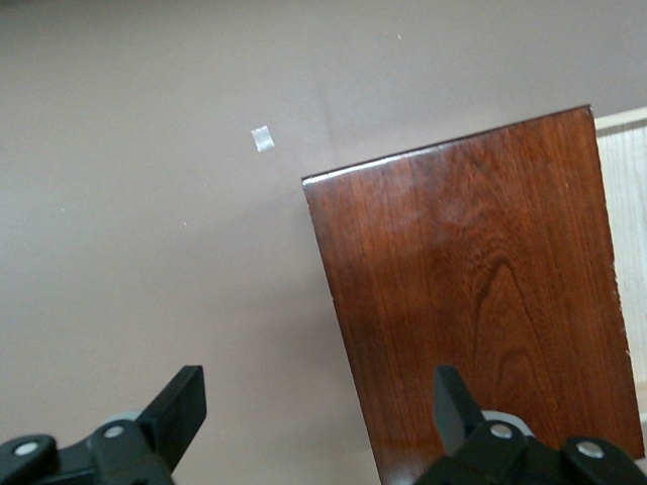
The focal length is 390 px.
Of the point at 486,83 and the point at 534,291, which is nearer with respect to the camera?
the point at 534,291

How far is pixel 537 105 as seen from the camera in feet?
1.738

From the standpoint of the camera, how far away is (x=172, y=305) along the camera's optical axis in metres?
0.587

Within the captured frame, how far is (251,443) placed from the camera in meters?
0.614

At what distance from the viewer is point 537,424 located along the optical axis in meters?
0.374

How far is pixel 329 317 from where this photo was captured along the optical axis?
1.907 feet

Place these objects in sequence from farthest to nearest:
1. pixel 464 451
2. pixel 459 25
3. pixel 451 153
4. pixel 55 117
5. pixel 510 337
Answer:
pixel 55 117 → pixel 459 25 → pixel 510 337 → pixel 451 153 → pixel 464 451

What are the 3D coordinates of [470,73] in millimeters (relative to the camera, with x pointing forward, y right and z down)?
(527, 195, -235)

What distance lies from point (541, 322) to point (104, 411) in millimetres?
637

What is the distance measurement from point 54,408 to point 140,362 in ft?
0.551

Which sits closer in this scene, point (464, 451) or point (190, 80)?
point (464, 451)

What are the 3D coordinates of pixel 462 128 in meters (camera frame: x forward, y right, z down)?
(0.537, 0.187, -0.163)

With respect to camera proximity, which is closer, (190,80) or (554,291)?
(554,291)

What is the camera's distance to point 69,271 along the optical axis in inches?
23.07

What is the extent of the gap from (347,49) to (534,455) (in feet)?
1.758

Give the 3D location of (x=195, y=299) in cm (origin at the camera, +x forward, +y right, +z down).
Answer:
(58.4, -19.6, 7.9)

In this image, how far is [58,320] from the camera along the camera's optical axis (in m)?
0.598

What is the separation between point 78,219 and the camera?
0.574m

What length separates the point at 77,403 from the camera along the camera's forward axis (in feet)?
2.022

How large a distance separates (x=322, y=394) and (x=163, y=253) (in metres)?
0.321

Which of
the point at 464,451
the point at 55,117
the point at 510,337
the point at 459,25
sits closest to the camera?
the point at 464,451

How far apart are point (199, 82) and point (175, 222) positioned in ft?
0.657

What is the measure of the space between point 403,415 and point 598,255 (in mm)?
231
